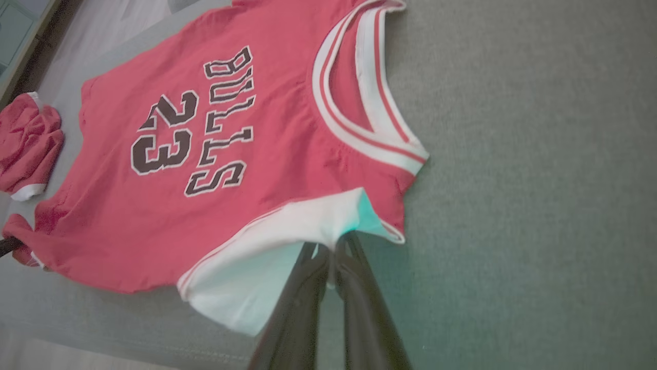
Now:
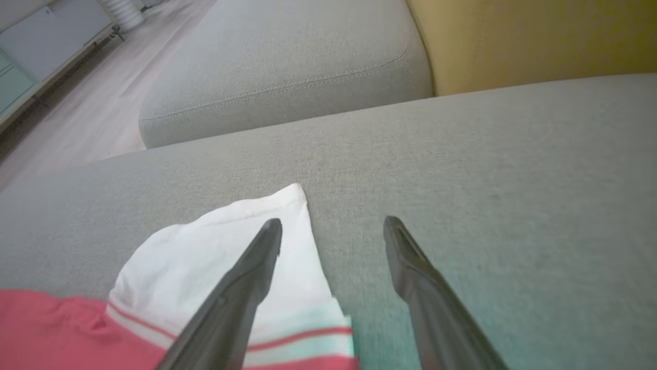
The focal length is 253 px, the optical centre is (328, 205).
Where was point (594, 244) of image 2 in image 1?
out of view
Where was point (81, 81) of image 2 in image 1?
[77, 14]
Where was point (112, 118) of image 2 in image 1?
[121, 41]
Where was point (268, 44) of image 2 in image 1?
out of view
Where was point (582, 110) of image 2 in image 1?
out of view
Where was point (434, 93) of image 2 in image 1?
out of view
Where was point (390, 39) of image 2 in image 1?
out of view
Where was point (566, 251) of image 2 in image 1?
out of view
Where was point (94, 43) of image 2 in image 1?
out of view
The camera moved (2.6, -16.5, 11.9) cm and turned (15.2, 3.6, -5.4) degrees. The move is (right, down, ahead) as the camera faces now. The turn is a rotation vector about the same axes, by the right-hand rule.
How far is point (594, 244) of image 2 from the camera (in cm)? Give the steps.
Match in image 1: out of view, so can't triangulate
Depth by eye ≈ 13.1 cm
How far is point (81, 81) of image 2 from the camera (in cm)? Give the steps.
Match in image 1: (77, 14)
Lens distortion: too large to triangulate
Depth by eye ≈ 192.3 cm
